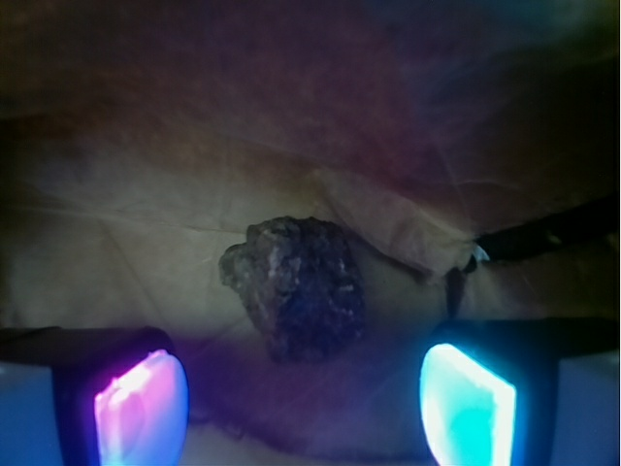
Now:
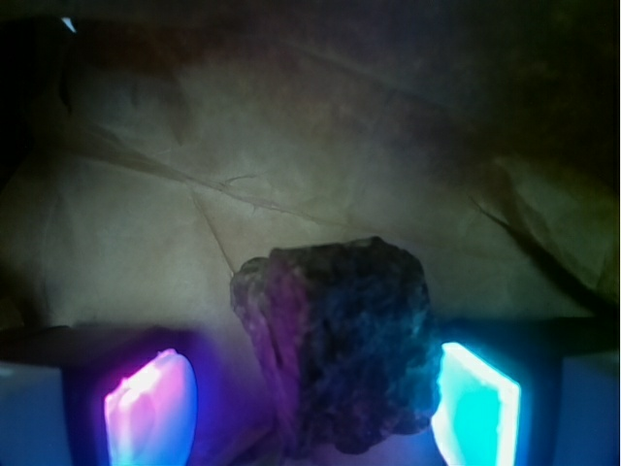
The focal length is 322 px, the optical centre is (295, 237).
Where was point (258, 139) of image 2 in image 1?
[144, 173]
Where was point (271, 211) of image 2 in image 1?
[160, 226]
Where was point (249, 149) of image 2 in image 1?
[138, 181]
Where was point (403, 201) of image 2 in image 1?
[259, 206]
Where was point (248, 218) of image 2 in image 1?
[143, 234]
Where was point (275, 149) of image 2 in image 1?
[157, 179]
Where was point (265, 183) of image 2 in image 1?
[153, 206]
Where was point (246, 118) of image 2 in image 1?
[133, 159]
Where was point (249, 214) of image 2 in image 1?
[144, 231]
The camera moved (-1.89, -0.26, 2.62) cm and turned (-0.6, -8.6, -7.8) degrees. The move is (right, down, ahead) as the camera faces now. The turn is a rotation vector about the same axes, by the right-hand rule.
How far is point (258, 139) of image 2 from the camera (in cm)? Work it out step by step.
In image 1: (144, 173)
Lens distortion: small
Corrected for the turn = (144, 173) rotated by (0.6, 8.6, 7.8) degrees = (209, 157)
Disparity in x = 209 - 258 = -49 px
Pixels from centre = 209 - 295 = -86 px
Depth = (focal length * move right - pixels from centre * move ahead) / disparity = (322 * (-1.89) - (-86) * 2.62) / (-49) = (-608.58 - (-225.32)) / (-49) = -383.26 / (-49) = 7.8 cm
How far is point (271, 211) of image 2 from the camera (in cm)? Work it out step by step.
In image 1: (160, 226)
Lens distortion: small
Corrected for the turn = (160, 226) rotated by (0.6, 8.6, 7.8) degrees = (216, 209)
Disparity in x = 216 - 271 = -55 px
Pixels from centre = 216 - 295 = -79 px
Depth = (focal length * move right - pixels from centre * move ahead) / disparity = (322 * (-1.89) - (-79) * 2.62) / (-55) = (-608.58 - (-206.98)) / (-55) = -401.6 / (-55) = 7.3 cm
